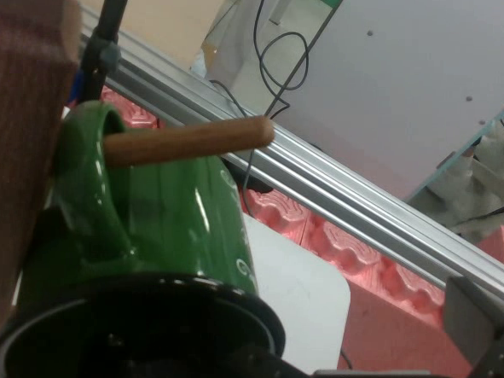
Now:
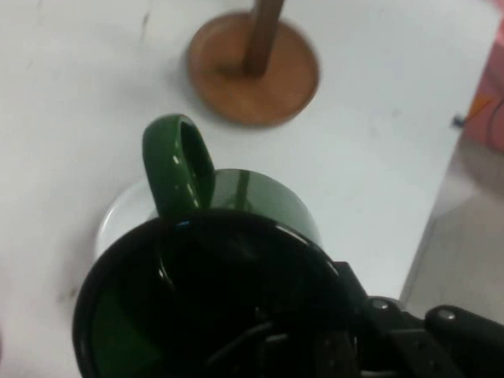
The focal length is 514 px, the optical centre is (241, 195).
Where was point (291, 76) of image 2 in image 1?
out of view
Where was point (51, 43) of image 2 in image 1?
out of view
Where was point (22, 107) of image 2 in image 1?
out of view
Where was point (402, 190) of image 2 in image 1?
out of view
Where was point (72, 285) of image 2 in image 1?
out of view
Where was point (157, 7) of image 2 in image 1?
out of view
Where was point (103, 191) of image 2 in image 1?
out of view
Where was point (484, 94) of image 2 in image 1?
hidden
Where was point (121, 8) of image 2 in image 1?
out of view
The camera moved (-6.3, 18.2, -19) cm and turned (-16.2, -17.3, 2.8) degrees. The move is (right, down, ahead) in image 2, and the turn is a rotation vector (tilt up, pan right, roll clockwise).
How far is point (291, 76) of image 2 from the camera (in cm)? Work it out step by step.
Match in image 1: out of view, so can't triangulate
Depth by eye ≈ 58.3 cm
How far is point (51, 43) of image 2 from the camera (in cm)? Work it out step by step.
Match in image 1: out of view, so can't triangulate
Depth by eye ≈ 56.4 cm
